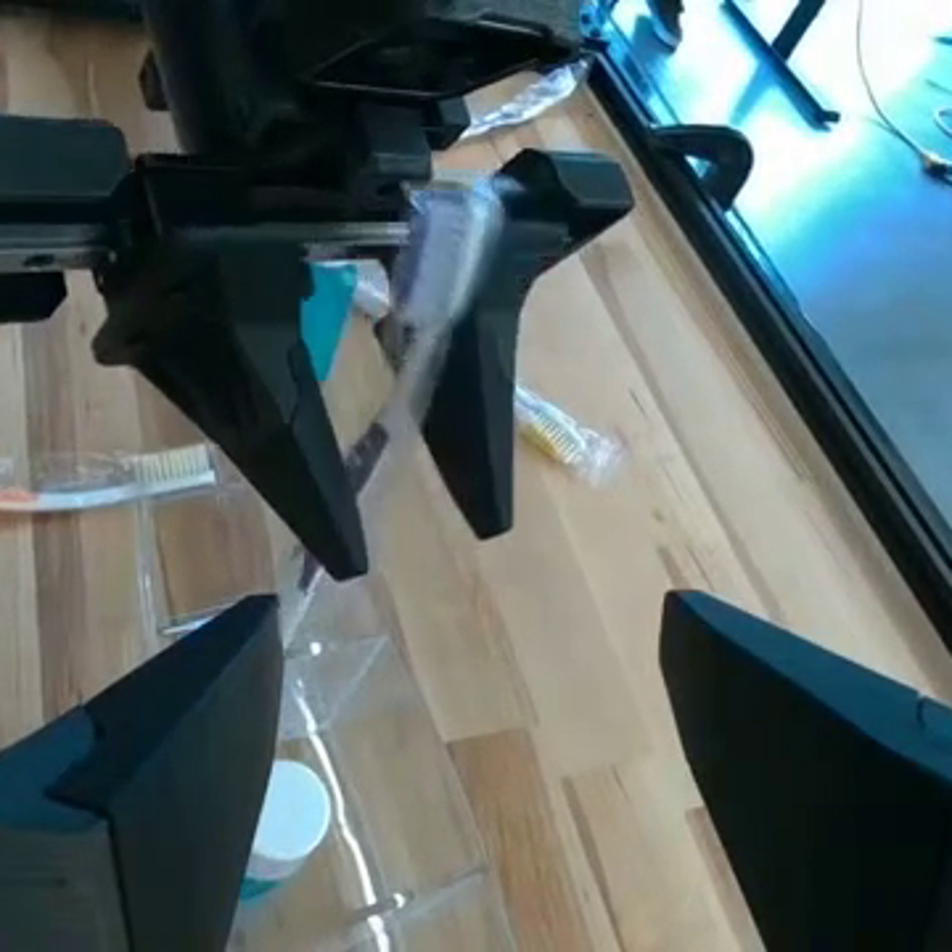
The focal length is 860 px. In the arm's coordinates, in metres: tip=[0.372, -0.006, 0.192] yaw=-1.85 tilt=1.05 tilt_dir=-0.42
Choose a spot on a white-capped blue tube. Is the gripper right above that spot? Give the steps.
White-capped blue tube: at (284, 810)
Going straight down, the gripper lands at: (283, 935)
Gap right in the image ~ -0.013 m
Gap up in the image ~ 0.008 m
Image right, in the arm's axes = (cos(yaw), sin(yaw)) = (cos(-1.85), sin(-1.85)) = (-0.276, -0.961)
Image up, in the arm's axes = (-sin(yaw), cos(yaw)) = (0.961, -0.276)
Move = gap right * image right + gap up * image up = -0.013 * (-0.276, -0.961) + 0.008 * (0.961, -0.276) = (0.011, 0.010) m
New position = tip + move = (0.372, -0.006) + (0.011, 0.010) = (0.383, 0.004) m
Distance to move = sqrt(0.011**2 + 0.010**2) = 0.015 m
Lined up (within 0.02 m)? 0.015 < 0.02, so yes
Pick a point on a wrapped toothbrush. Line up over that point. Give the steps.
Wrapped toothbrush: at (421, 313)
Going straight down, the gripper lands at: (283, 935)
Gap right in the image ~ 0.005 m
Gap up in the image ~ 0.116 m
Image right, in the arm's axes = (cos(yaw), sin(yaw)) = (cos(-1.85), sin(-1.85)) = (-0.276, -0.961)
Image up, in the arm's axes = (-sin(yaw), cos(yaw)) = (0.961, -0.276)
Move = gap right * image right + gap up * image up = 0.005 * (-0.276, -0.961) + 0.116 * (0.961, -0.276) = (0.110, -0.037) m
New position = tip + move = (0.372, -0.006) + (0.110, -0.037) = (0.482, -0.043) m
Distance to move = sqrt(0.110**2 + (-0.037)**2) = 0.116 m
Lined up before the move (within 0.02 m)? 0.116 >= 0.02, so no
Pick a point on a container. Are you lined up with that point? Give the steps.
Container: at (337, 715)
Going straight down, the gripper lands at: (283, 935)
Gap right in the image ~ 0.013 m
Gap up in the image ~ 0.072 m
Image right, in the arm's axes = (cos(yaw), sin(yaw)) = (cos(-1.85), sin(-1.85)) = (-0.276, -0.961)
Image up, in the arm's axes = (-sin(yaw), cos(yaw)) = (0.961, -0.276)
Move = gap right * image right + gap up * image up = 0.013 * (-0.276, -0.961) + 0.072 * (0.961, -0.276) = (0.066, -0.032) m
New position = tip + move = (0.372, -0.006) + (0.066, -0.032) = (0.438, -0.038) m
Distance to move = sqrt(0.066**2 + (-0.032)**2) = 0.073 m
Lined up (within 0.02 m)? 0.073 >= 0.02, so no
